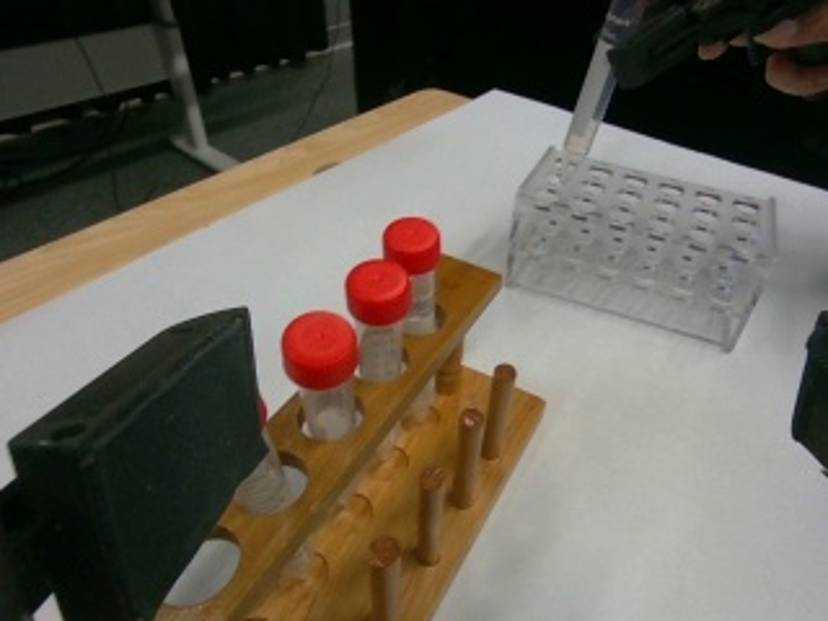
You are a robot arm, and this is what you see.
<question>what depth is the red cap at (x=319, y=335) at</question>
<answer>About 15.8 centimetres</answer>
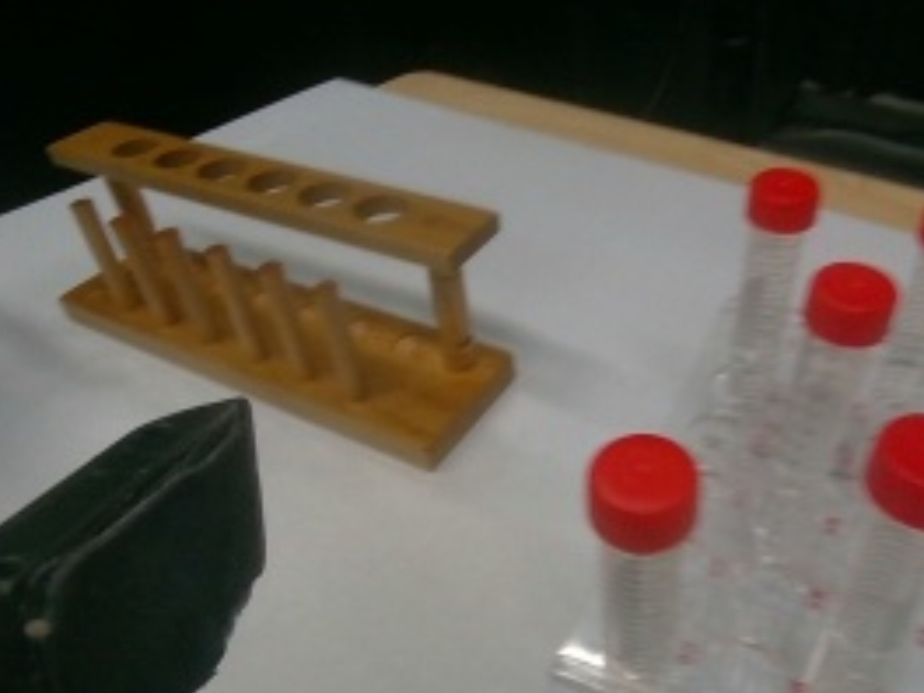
<question>what depth is the red cap at (x=642, y=470) at</question>
<answer>About 13.8 centimetres</answer>
